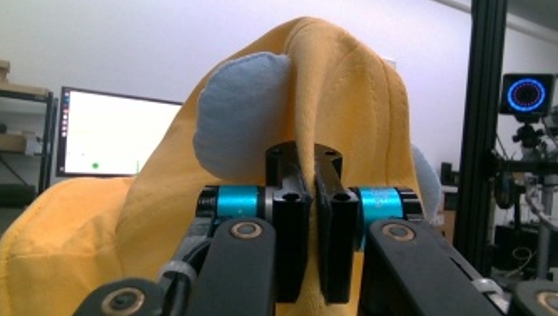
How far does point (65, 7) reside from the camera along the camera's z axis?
8.655 feet

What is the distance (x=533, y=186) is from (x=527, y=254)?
0.679 metres

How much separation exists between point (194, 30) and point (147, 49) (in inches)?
16.62

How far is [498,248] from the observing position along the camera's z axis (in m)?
3.510

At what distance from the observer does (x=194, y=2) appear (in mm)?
3015

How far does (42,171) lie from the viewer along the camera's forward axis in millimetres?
2425

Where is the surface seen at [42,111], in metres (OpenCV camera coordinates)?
(-1.771, -0.351, 2.637)

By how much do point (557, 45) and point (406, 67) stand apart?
2.607 metres

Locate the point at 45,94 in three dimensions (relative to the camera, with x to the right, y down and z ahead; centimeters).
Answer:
(-157.4, -42.9, 237.8)

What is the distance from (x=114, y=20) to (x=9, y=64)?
31.61 inches

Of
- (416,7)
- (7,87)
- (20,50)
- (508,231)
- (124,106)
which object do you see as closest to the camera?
(124,106)

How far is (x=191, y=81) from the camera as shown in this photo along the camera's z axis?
9.950 feet

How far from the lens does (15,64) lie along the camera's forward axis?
2521mm

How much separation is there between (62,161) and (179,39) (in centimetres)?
185.7

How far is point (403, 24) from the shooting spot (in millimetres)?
3887

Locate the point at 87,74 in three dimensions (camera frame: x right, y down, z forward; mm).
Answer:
(-1465, -640, 2713)

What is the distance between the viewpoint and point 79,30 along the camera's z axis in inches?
105.52

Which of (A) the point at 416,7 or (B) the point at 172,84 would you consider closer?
(B) the point at 172,84

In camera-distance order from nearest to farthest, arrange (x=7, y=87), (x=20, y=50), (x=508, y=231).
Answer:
(x=7, y=87)
(x=20, y=50)
(x=508, y=231)

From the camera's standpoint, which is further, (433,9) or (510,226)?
(433,9)

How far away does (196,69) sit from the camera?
304.6 centimetres

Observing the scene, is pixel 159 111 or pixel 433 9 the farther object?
pixel 433 9

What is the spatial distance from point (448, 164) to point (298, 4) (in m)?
2.395
